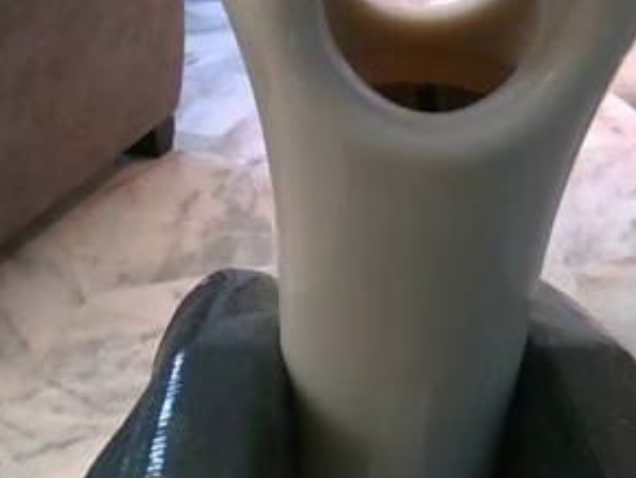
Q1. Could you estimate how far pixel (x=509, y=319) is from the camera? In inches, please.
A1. About 2.8in.

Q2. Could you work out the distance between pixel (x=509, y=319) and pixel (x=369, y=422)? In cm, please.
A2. About 1.4cm.

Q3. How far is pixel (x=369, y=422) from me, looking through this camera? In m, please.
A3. About 0.072m.

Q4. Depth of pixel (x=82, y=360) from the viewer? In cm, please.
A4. About 127.2cm.

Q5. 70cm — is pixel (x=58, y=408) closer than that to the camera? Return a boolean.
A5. False

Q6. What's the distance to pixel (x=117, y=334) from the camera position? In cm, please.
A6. About 131.8cm.

